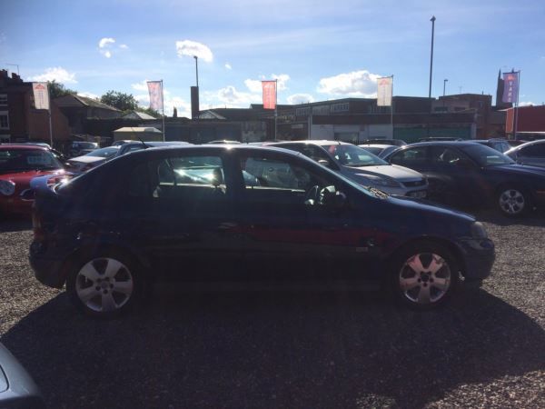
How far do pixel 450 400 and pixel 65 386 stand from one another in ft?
8.17

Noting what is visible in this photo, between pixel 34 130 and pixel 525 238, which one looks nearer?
pixel 525 238

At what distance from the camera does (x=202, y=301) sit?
4641 millimetres

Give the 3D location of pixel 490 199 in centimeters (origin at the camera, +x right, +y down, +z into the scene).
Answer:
(439, -10, 938)

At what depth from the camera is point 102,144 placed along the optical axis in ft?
135

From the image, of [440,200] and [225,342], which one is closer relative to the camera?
[225,342]

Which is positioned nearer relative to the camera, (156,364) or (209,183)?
(156,364)

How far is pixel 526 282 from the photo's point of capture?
202 inches

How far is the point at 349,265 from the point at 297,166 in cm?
103

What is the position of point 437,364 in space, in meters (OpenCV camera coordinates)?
(1.19, 1.15, 3.37)

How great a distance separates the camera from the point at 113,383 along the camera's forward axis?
315 cm

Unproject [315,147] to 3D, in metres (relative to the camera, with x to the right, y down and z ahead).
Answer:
(0.82, -1.08, 8.86)

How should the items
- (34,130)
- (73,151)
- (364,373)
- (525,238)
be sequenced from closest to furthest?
(364,373) → (525,238) → (73,151) → (34,130)

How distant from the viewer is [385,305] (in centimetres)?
446

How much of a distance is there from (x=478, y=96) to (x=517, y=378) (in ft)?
205

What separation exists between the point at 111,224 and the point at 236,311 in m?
1.38

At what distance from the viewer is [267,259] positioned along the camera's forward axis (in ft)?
13.5

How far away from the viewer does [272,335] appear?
12.6 ft

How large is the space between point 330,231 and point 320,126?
41097 millimetres

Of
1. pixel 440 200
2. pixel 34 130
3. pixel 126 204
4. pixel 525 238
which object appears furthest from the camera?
pixel 34 130

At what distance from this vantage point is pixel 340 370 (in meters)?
3.29

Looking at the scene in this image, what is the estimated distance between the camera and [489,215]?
9484 millimetres

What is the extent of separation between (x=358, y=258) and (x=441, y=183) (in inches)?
258
